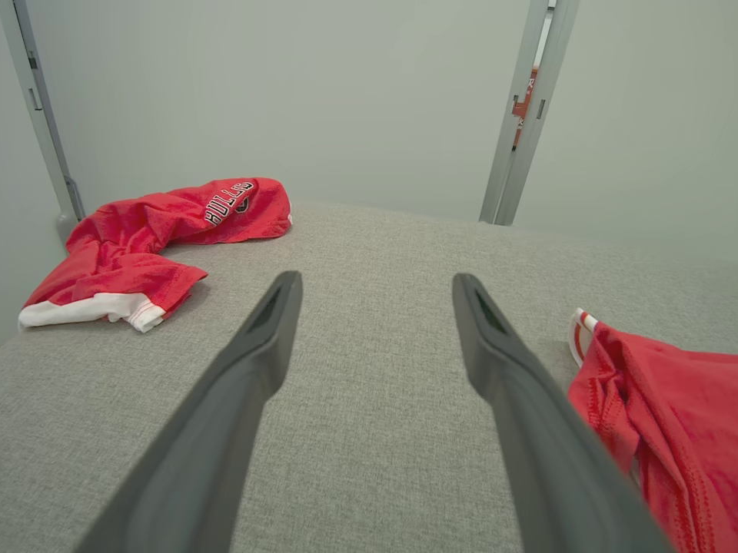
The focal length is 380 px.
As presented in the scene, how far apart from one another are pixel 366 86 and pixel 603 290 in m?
0.578

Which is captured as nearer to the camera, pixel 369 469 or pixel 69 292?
pixel 369 469

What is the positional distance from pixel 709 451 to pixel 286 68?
80.4cm

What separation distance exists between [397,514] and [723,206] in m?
0.958

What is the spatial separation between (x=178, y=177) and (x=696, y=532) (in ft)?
3.215

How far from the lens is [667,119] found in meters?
0.691

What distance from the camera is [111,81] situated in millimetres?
764

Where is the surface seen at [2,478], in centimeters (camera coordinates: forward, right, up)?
(18.8, -19.3, -10.7)

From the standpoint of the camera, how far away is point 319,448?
21.7cm

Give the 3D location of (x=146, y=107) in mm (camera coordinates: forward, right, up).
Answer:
(785, -483, 368)

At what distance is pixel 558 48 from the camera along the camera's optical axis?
2.157 feet

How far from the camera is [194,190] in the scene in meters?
0.429

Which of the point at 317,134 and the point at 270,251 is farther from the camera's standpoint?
the point at 317,134

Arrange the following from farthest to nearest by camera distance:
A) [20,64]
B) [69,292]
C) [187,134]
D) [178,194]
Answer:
[187,134]
[20,64]
[178,194]
[69,292]

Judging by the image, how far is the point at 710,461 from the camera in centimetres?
17.9

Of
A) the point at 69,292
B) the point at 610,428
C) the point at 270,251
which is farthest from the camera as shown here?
the point at 270,251

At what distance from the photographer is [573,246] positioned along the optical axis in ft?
1.506

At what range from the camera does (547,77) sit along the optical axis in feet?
2.243

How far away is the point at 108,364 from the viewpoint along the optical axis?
0.254 metres

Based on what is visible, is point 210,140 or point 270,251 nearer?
point 270,251

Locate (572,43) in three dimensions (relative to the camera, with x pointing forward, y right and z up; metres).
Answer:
(0.650, 0.364, 0.418)

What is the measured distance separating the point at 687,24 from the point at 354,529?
0.897m

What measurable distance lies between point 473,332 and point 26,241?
81.2 cm
